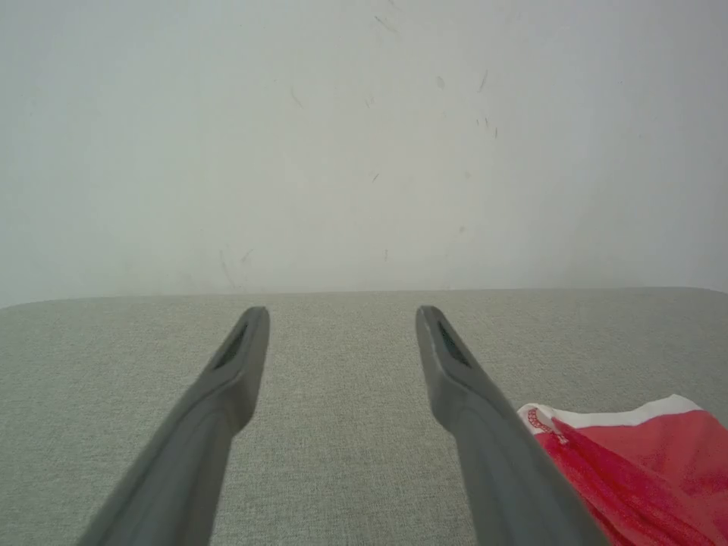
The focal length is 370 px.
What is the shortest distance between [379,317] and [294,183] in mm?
270

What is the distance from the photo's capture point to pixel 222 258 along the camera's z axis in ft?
1.980

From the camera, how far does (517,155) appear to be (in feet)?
2.010

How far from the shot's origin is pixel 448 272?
0.674 m

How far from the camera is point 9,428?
250mm

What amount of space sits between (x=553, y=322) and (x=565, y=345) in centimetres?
5.6

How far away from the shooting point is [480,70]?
557 millimetres

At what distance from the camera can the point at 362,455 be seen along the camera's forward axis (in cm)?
24.1

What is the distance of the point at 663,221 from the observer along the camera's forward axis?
2.300 ft

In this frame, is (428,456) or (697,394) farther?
(697,394)

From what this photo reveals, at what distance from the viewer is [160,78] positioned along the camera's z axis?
0.499 m

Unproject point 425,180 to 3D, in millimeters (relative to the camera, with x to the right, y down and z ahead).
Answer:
(98, -149, 605)

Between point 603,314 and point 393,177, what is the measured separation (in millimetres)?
355

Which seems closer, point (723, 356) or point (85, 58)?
point (723, 356)

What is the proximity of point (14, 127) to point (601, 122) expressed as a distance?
882 mm

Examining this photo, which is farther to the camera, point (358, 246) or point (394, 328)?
point (358, 246)

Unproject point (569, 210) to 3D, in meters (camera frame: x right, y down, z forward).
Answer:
(0.364, -0.111, 0.663)

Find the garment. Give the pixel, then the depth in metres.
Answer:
[668, 462], 0.232 metres
